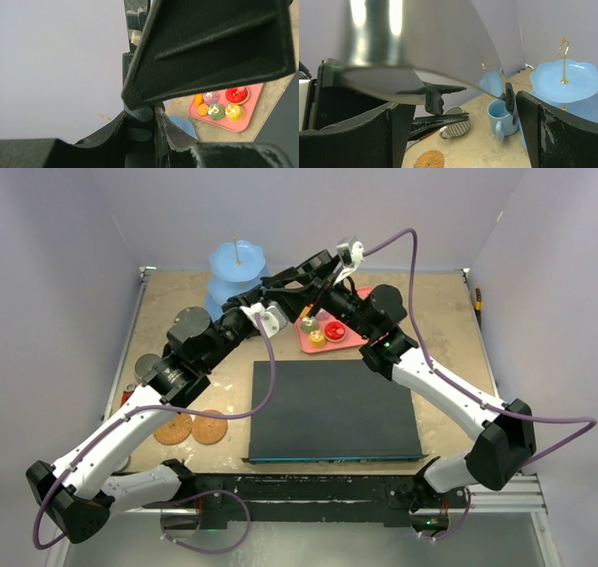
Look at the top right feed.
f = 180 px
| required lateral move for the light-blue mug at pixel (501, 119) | right |
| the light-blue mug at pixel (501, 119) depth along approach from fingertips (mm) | 155 |
